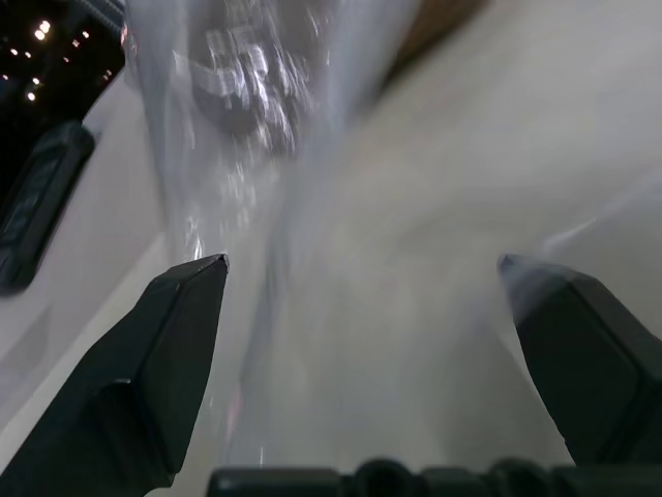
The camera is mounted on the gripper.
- How far from the camera would you say the point at <531, 281> is?
[a] 21.4 cm
[b] 8.8 cm
[c] 33.5 cm
[d] 13.7 cm
- [b] 8.8 cm
- Quick sanity check: the point at <621, 445> more than 10 cm out from the camera?
[a] No
[b] Yes
- [a] No
- For the point at <211, 320> and the point at <110, 333>, whose distance to the camera is larger?
[a] the point at <110, 333>
[b] the point at <211, 320>
- [b] the point at <211, 320>
- If I drew a straight line from the point at <531, 281> to the point at <633, 389>, how long would it be?
[a] 0.5 cm
[b] 1.7 cm
[c] 0.9 cm
[d] 3.0 cm
- [d] 3.0 cm
- Is it more than 3 cm from the camera to the point at <633, 389>?
[a] No
[b] Yes
- [b] Yes
- I'd like to know the distance between the point at <621, 445> and the point at <49, 338>.
[a] 31.4 cm
[b] 15.1 cm
[c] 65.2 cm
[d] 7.3 cm
- [a] 31.4 cm
